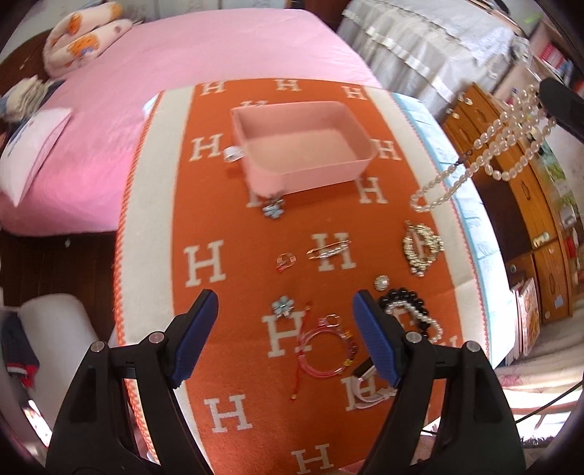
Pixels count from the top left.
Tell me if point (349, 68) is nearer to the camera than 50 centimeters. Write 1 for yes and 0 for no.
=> 0
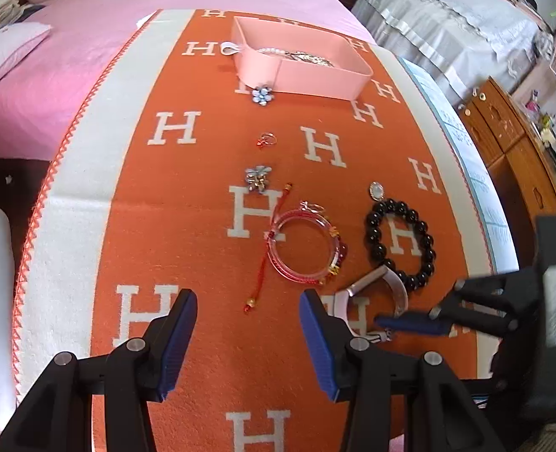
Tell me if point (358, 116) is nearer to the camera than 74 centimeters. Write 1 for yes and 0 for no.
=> 1
